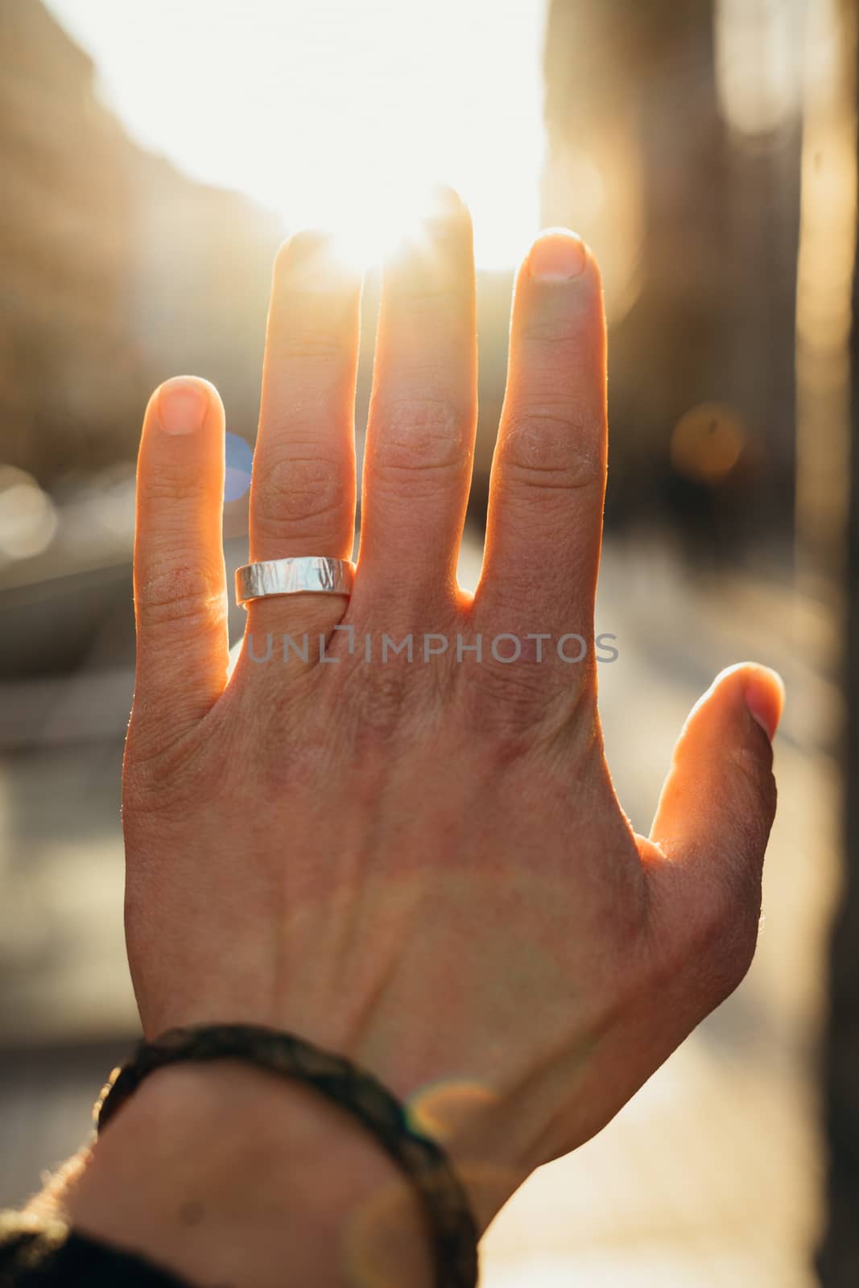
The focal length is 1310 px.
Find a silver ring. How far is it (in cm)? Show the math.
Position in the image: (294, 577)
Edges: (236, 583), (354, 572)
Size in pixels = √((354 − 236)² + (583 − 572)²) = 119 px
Actual size ≈ 2.2 cm
Distance = focal length × actual size ÷ size in pixels = 1310 × 2.2 ÷ 119 = 24.2 cm
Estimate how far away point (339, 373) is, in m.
0.250
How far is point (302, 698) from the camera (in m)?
0.238
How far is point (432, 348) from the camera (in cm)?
24.6
